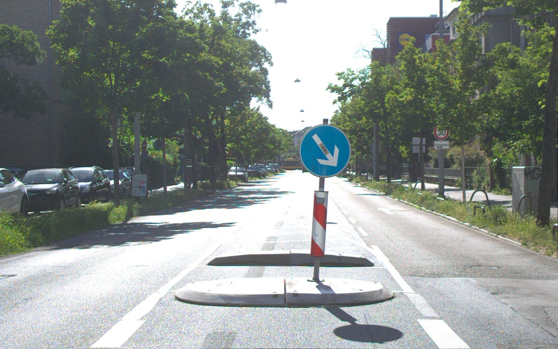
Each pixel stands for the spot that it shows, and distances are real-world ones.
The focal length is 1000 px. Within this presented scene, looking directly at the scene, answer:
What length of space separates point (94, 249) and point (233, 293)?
375 inches

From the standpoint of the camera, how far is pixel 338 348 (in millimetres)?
8406

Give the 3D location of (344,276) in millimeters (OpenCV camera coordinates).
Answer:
(938, 1453, 13861)

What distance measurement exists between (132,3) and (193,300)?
23224 millimetres

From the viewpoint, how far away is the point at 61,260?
16914 mm

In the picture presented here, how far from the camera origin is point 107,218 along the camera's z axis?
27689 millimetres

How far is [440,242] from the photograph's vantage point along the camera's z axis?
2053cm

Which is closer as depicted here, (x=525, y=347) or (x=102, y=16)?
(x=525, y=347)

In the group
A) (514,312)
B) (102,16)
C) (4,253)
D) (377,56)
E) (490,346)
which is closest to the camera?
(490,346)

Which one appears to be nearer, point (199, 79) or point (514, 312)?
point (514, 312)

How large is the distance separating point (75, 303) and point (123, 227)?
15709 millimetres

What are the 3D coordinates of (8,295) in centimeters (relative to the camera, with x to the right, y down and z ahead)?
(-321, 148, 1191)

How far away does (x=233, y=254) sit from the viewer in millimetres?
17212

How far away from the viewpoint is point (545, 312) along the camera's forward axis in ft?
34.1

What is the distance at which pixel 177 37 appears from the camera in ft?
113

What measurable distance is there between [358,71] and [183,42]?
3412 cm

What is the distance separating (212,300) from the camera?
10.7m

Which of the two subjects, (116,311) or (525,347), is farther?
(116,311)

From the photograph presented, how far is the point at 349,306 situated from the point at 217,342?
2559mm

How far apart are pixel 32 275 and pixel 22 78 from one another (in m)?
43.6

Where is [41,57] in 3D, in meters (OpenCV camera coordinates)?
(-13.91, -6.68, 58.88)

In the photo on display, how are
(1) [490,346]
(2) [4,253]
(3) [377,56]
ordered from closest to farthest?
(1) [490,346]
(2) [4,253]
(3) [377,56]

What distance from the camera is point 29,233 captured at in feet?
68.8
